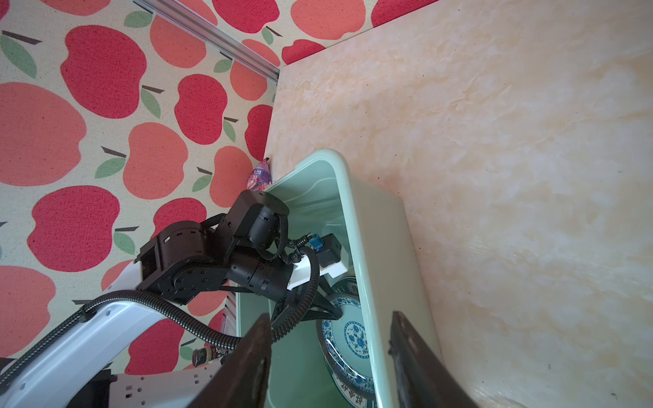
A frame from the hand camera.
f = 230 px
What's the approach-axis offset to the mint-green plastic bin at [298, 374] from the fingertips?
Something like 16.0 centimetres.
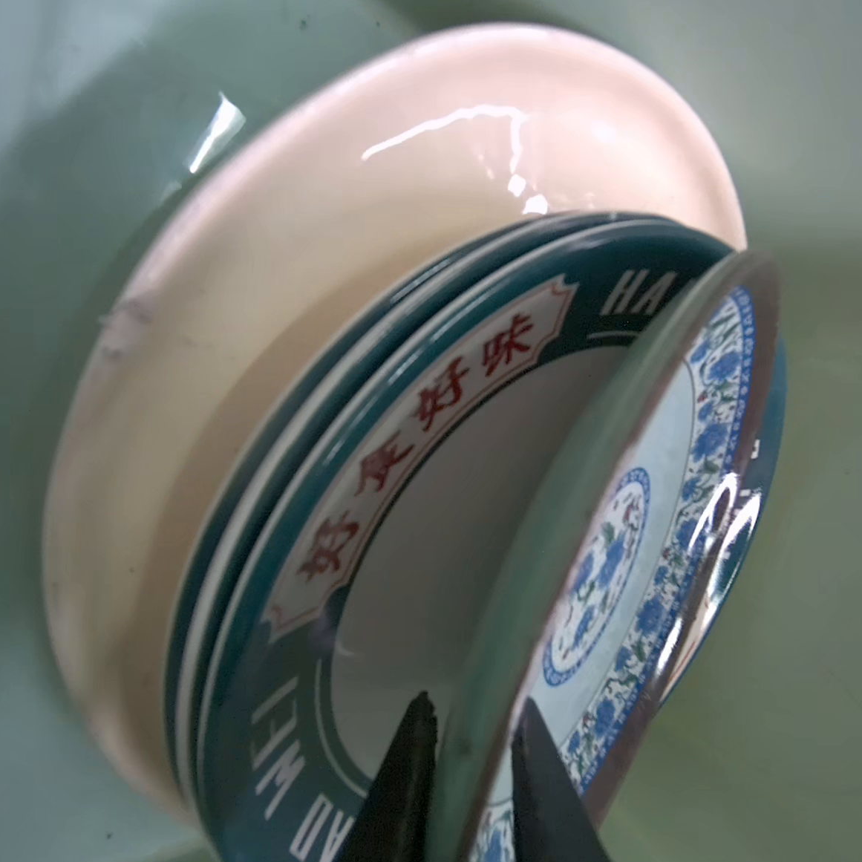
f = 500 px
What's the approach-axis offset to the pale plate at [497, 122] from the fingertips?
Something like 3.8 centimetres.
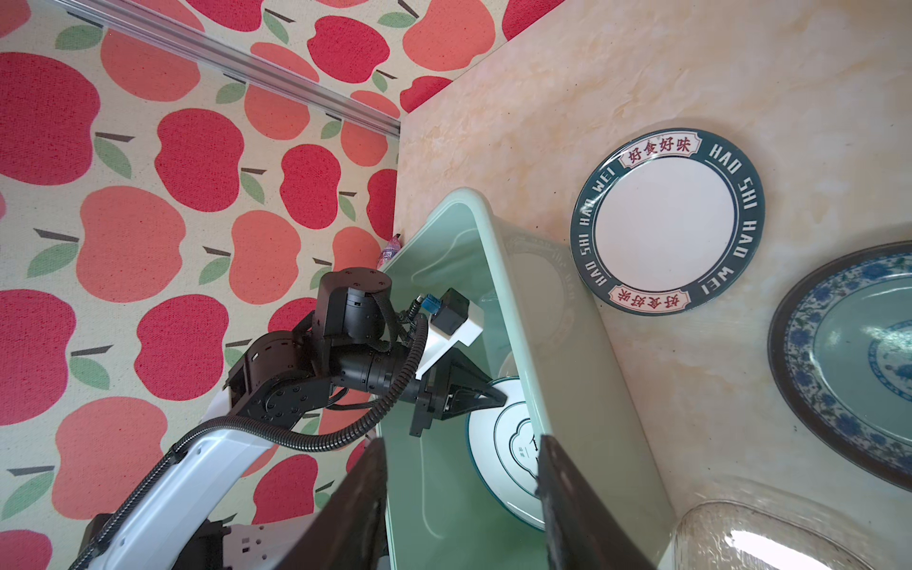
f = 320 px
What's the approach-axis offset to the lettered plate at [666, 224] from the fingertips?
Something like 26.3 centimetres.
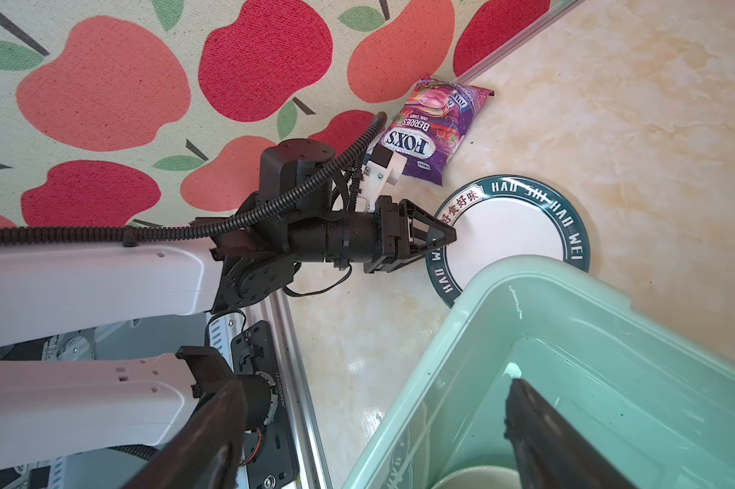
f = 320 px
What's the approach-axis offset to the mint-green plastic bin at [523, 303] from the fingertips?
Something like 12.9 centimetres.
